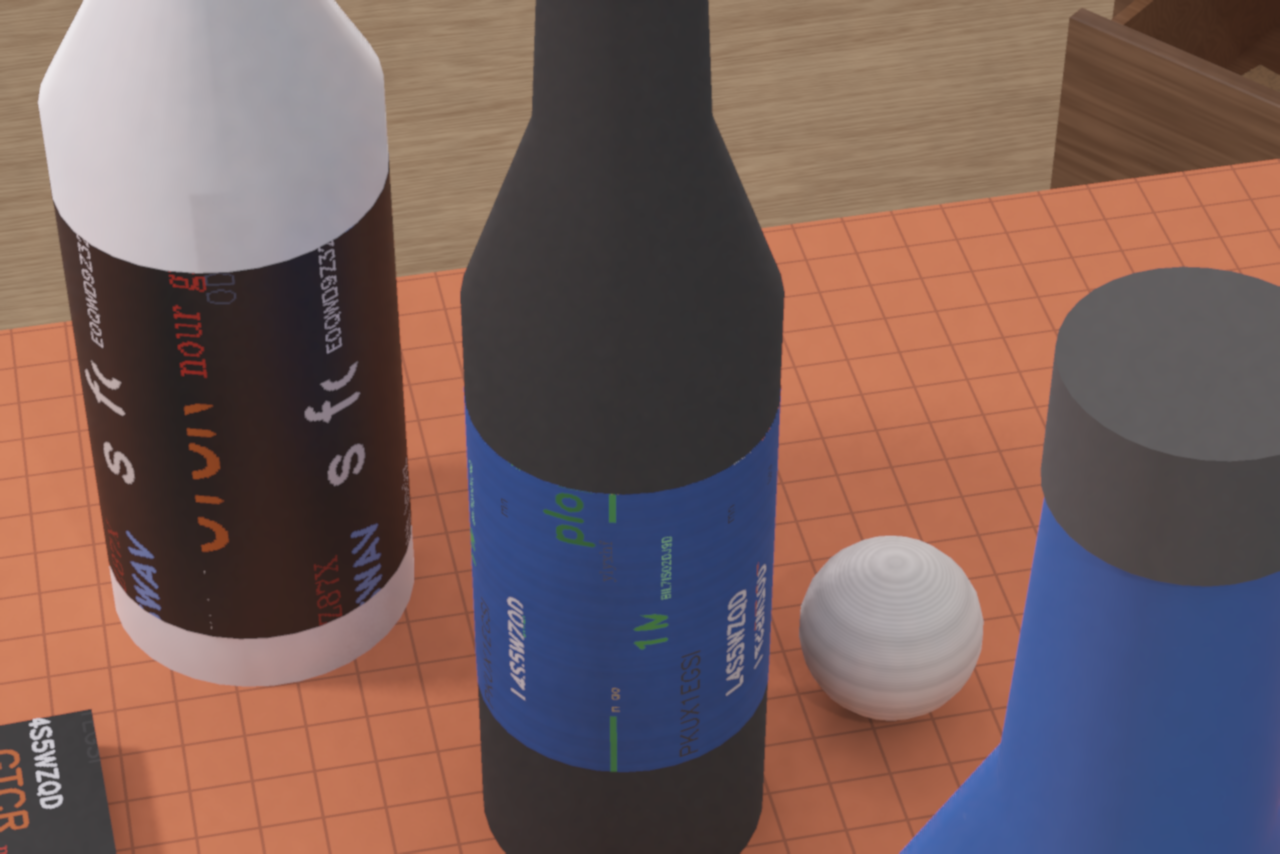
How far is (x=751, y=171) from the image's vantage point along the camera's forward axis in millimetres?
2086

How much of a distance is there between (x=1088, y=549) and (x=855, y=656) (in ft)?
1.14

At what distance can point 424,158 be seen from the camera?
2096 millimetres

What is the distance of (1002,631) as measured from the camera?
0.71m

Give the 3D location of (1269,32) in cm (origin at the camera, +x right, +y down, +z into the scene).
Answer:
(38.4, -24.1, 191.6)

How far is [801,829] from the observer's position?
2.179 feet

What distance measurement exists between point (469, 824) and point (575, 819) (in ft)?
0.13

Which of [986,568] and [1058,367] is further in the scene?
[986,568]

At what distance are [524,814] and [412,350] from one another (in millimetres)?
172

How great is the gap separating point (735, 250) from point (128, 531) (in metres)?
0.18

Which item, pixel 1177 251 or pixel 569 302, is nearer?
pixel 569 302

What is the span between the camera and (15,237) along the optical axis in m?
2.03

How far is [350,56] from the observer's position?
0.62m

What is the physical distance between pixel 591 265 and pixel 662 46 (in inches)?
1.71

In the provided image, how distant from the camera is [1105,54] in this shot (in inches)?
67.13

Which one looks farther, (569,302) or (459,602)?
(459,602)

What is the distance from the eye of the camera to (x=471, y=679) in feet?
2.29

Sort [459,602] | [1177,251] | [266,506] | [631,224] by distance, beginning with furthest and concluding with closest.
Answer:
[1177,251]
[459,602]
[266,506]
[631,224]

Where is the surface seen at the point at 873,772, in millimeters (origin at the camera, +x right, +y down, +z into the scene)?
(50, 74, 676)

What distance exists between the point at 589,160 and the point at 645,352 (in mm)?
37

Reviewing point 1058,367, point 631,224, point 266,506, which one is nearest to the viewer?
point 1058,367

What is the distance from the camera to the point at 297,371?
0.64 m

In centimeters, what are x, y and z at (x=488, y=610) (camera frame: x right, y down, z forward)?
(-3.0, 3.6, 61.4)
